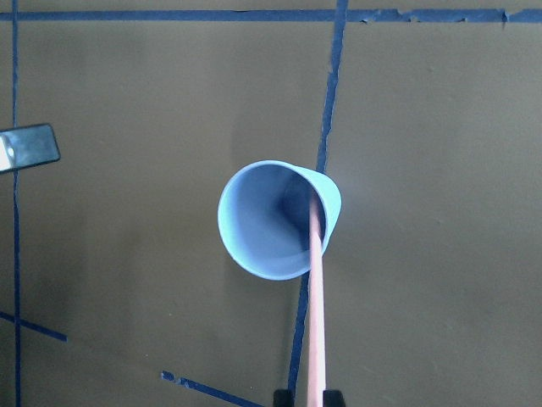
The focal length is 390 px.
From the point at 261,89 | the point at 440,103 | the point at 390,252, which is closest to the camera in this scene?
the point at 440,103

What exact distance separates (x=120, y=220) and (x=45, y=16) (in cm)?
25.2

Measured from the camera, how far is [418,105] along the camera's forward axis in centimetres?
32.5

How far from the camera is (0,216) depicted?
0.522 metres

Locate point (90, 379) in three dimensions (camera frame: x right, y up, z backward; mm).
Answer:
(-233, -227, -502)

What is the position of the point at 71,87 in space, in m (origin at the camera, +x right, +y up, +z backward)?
(-0.231, 0.132, -0.451)

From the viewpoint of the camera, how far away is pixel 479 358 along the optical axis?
333 mm

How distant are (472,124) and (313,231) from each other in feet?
0.525

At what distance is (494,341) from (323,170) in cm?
20.3

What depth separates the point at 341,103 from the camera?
346 millimetres

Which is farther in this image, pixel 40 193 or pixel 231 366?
pixel 40 193

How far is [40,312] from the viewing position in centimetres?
51.9

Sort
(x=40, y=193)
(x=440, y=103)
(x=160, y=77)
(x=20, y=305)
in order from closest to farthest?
(x=440, y=103) → (x=160, y=77) → (x=40, y=193) → (x=20, y=305)

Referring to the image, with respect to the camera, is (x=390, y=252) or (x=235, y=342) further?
(x=235, y=342)

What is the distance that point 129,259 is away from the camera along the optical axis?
454 millimetres

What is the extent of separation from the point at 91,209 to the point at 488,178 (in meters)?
0.416

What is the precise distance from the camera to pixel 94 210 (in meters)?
0.463

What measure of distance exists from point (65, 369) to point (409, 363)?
43.5 centimetres

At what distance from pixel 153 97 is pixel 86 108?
9.3 cm

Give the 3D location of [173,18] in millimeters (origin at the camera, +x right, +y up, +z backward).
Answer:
(-99, 185, -394)

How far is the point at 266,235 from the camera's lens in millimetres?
328

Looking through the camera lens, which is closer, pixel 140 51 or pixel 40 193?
pixel 140 51

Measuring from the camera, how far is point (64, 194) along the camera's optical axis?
477 millimetres
